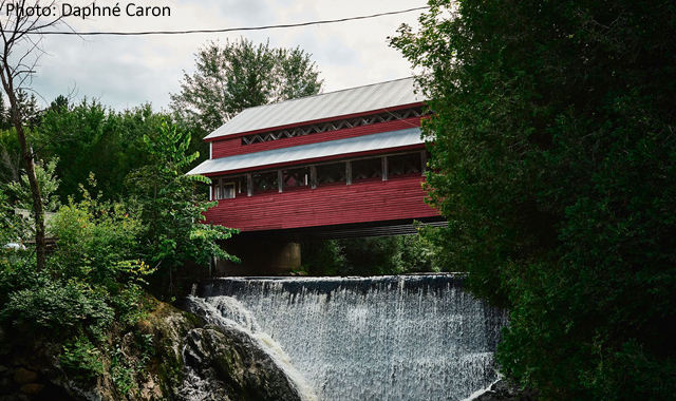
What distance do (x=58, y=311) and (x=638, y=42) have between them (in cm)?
1091

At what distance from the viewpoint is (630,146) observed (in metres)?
6.56

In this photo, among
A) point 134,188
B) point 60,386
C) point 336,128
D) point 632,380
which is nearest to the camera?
point 632,380

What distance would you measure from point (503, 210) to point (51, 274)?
973 centimetres

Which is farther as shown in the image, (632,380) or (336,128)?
(336,128)

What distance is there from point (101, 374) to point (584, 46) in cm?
1049

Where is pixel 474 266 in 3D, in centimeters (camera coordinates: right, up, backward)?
(256, -124, -1003)

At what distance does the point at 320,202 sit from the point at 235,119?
9.22 meters

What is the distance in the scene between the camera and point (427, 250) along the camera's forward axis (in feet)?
112

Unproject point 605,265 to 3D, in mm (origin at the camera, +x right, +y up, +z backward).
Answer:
(3274, -794, -6551)

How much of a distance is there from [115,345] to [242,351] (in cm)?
298

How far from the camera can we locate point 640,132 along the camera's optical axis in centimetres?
654

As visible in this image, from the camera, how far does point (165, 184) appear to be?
1689 centimetres

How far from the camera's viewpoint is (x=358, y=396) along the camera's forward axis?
1257 centimetres

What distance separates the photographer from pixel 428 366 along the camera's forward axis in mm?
12242

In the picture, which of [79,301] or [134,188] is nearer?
[79,301]

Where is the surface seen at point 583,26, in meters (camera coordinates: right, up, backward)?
(3.22, 2.28, -7.03)

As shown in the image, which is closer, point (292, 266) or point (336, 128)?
point (336, 128)

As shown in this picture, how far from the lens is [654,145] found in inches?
241

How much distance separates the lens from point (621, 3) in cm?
694

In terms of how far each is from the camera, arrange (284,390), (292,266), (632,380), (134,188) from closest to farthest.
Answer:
(632,380) < (284,390) < (134,188) < (292,266)

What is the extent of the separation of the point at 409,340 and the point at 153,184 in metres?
9.18

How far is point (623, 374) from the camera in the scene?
6328 millimetres
